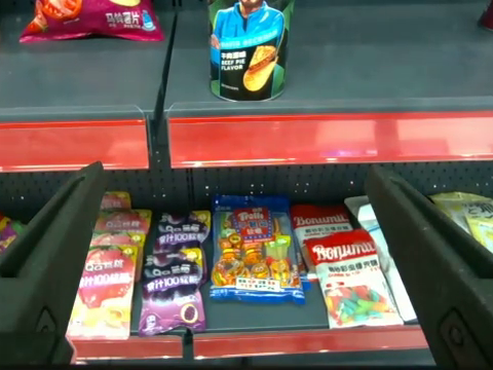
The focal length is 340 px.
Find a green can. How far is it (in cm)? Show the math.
Position in the image: (251, 46)
Edge pixels: (210, 50), (286, 50)
Size in the image = 286 - 210 = 76 px
True size ≈ 5.8 cm
Distance = focal length * true size / size in the image = 340 * 5.8 / 76 = 25.9 cm
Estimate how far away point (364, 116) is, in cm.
25.9
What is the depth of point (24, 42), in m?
0.393
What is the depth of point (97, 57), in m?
0.355
